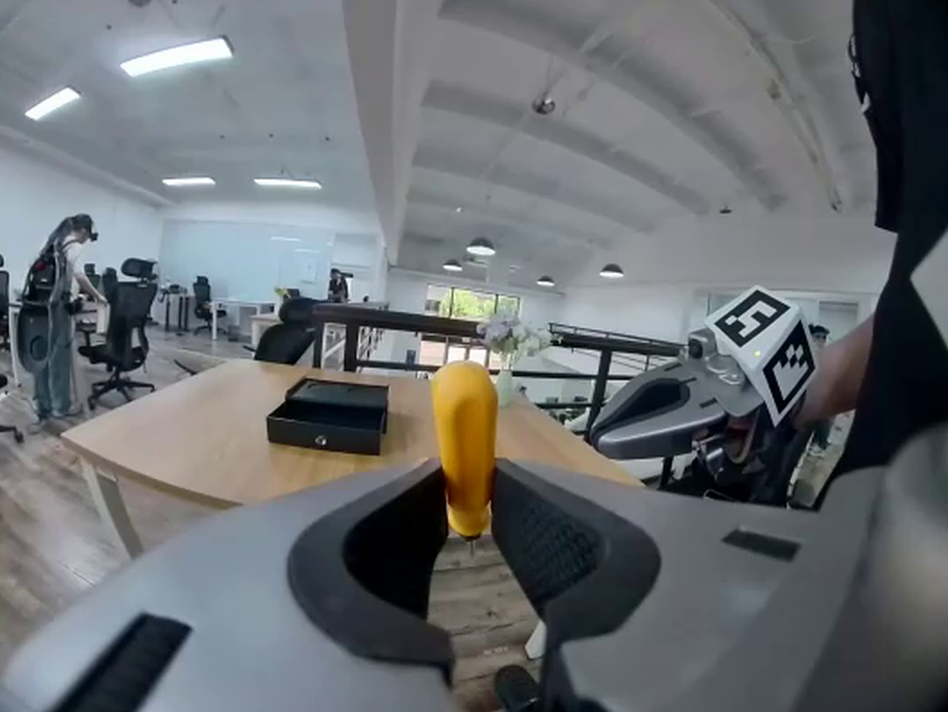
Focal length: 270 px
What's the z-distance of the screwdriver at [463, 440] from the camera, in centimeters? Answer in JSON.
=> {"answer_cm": 9.3}
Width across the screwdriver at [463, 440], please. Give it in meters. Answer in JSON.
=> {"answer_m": 0.021}
